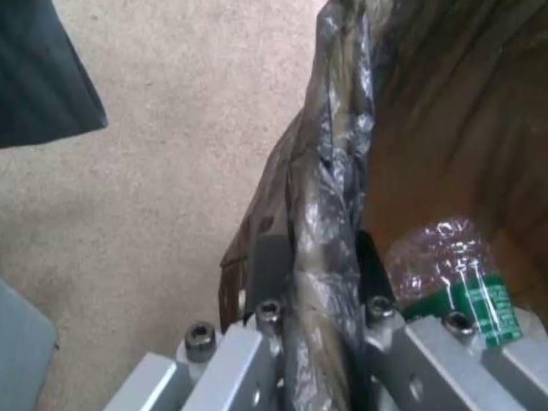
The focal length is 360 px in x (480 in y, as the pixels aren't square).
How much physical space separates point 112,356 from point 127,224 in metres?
0.129

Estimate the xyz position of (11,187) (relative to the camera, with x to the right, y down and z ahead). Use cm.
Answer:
(-35.1, -1.8, 48.1)

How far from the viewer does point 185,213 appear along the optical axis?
19.65 inches

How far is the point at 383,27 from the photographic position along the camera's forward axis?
0.464ft

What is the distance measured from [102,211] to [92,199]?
0.019m

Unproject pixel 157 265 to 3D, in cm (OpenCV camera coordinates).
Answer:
(-15.1, 5.8, 46.9)

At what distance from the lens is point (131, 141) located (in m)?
0.526

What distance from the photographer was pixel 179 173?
518 mm

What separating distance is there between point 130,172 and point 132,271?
0.111 m

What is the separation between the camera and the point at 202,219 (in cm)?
50.0

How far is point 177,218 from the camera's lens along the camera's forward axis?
0.495m

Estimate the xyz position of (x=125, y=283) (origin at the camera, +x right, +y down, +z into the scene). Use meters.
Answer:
(-0.188, 0.074, 0.457)

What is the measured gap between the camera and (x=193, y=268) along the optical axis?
47.3 cm

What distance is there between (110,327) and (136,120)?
9.01 inches

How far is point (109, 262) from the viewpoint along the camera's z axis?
0.464m

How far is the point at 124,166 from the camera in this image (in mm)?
512

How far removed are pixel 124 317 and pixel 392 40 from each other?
0.406 m
